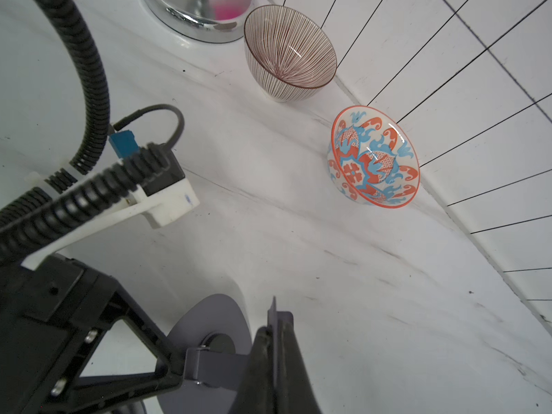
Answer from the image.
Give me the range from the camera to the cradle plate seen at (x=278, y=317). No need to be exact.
about 0.10 metres
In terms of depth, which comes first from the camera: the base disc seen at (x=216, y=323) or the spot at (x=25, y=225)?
the spot at (x=25, y=225)
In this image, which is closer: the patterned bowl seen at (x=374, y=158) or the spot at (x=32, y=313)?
the spot at (x=32, y=313)
